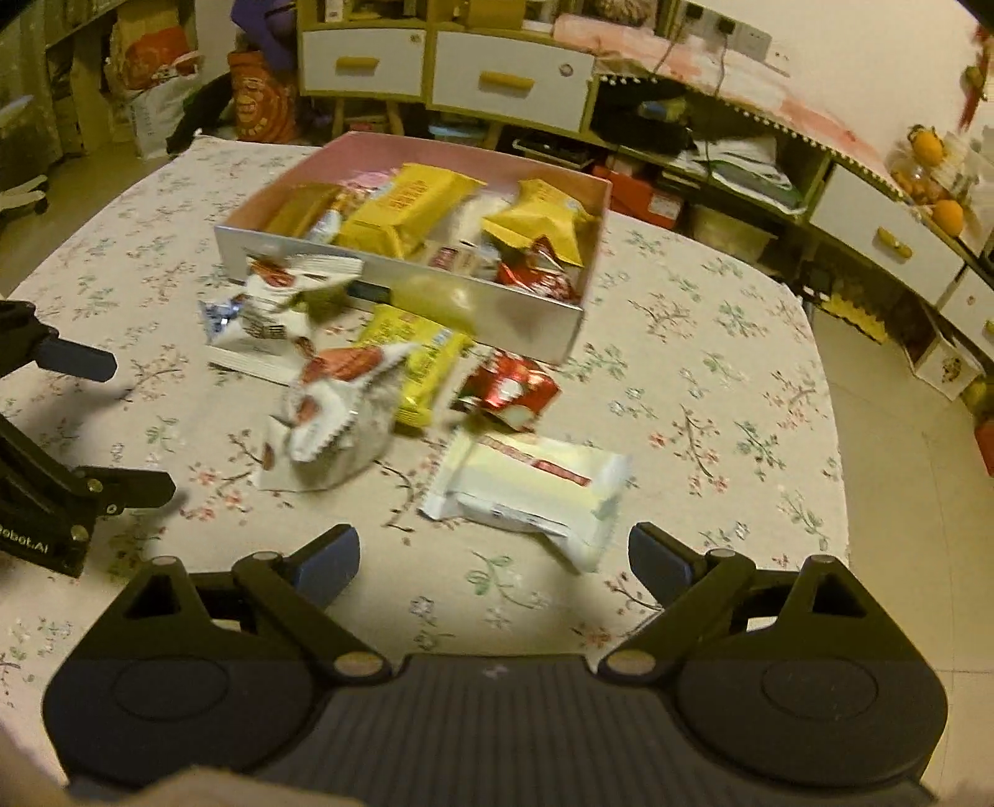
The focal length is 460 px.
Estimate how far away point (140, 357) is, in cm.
24.6
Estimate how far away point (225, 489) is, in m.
0.199
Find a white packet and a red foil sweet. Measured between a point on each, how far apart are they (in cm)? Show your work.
White packet: pixel (519, 483), depth ≈ 20.9 cm
Red foil sweet: pixel (509, 388), depth ≈ 20.7 cm
Offset in the image plane ≈ 4.3 cm
Depth offset = 20.9 - 20.7 = 0.2 cm
Straight-line distance = sqrt(offset in the image plane^2 + depth offset^2) = sqrt(4.3^2 + 0.2^2) = 4.3 cm
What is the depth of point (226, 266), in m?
0.280
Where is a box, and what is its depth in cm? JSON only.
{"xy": [505, 318], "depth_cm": 25.6}
